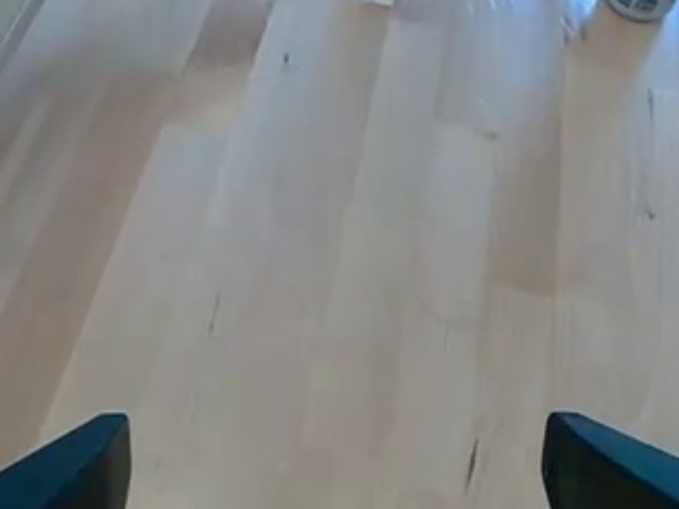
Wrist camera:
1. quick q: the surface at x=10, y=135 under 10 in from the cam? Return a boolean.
False
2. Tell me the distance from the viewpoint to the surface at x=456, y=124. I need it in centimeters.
Approx. 55.2 cm.
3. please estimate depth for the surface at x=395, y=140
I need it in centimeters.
Approx. 53.5 cm.
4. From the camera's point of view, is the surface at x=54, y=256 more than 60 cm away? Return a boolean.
False
